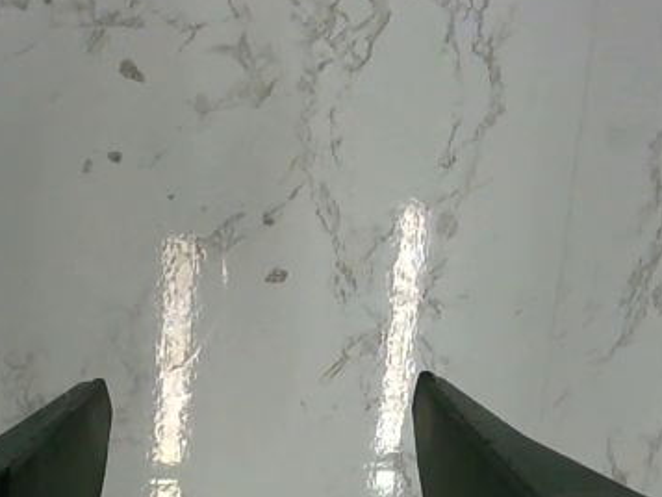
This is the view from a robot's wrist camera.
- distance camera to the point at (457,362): 0.373 m
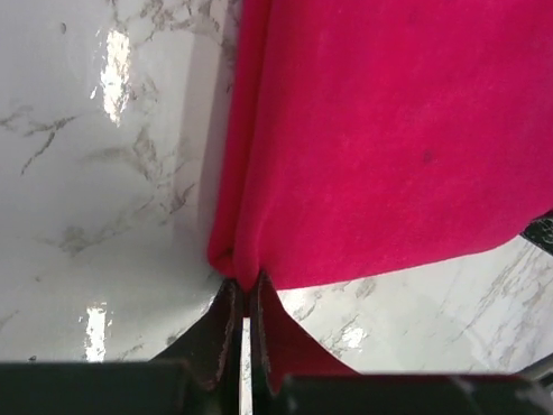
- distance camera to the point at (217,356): 0.080 m
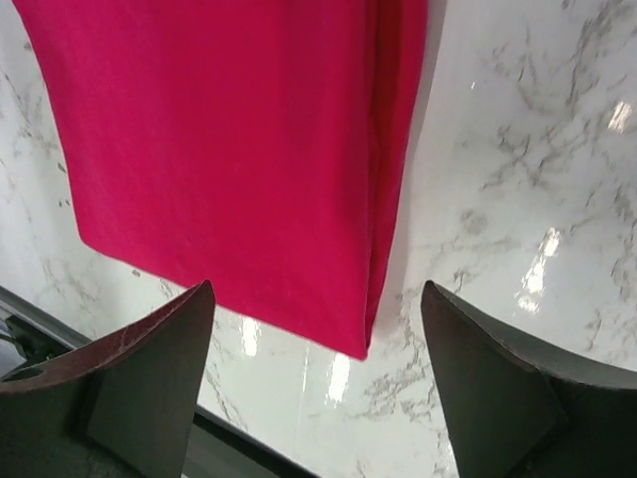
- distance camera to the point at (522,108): 0.165 m
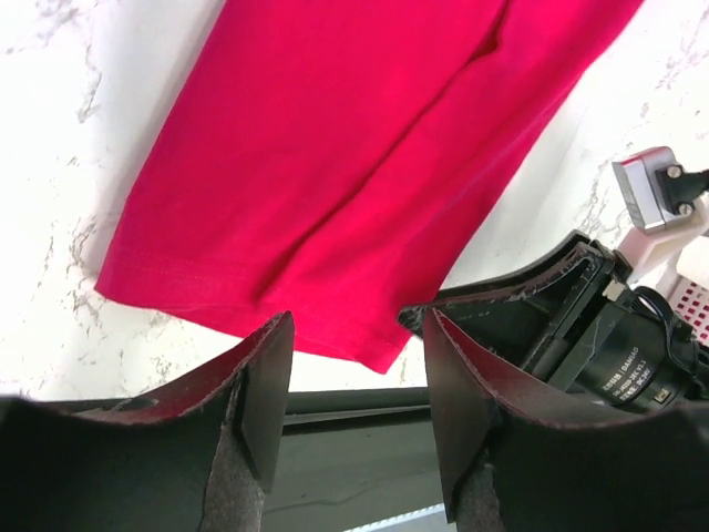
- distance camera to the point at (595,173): 0.372 m
